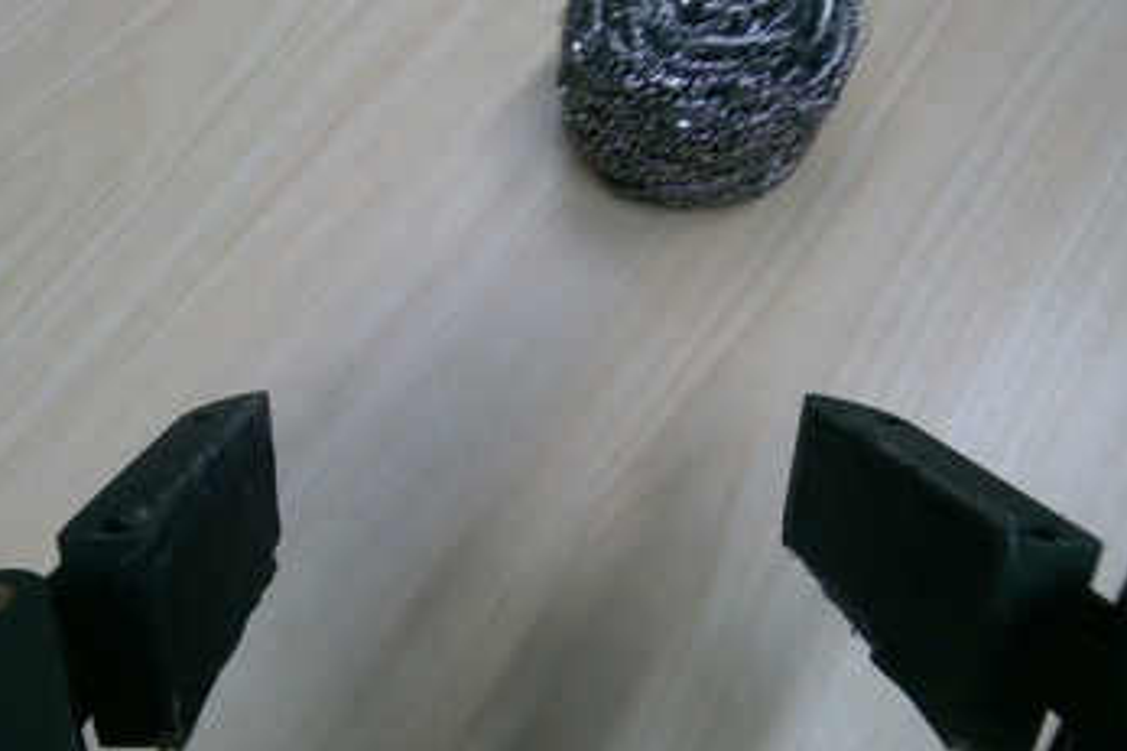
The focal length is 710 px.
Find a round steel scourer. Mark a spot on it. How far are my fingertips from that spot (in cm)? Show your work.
Where the fingertips would meet: pixel (531, 437), depth ≈ 11.4 cm
Round steel scourer: pixel (696, 79), depth ≈ 13.0 cm
Ahead = object depth - fingertip depth = 13.0 - 11.4 = 1.6 cm
Right of the fingertips ≈ 3.2 cm
Down from the fingertips ≈ -6.5 cm
Distance = sqrt(ahead^2 + right^2 + down^2) = sqrt(1.6^2 + 3.2^2 + (-6.5)^2) = 7.4 cm
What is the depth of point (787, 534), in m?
0.097
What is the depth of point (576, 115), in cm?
15.2
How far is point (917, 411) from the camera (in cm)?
14.0
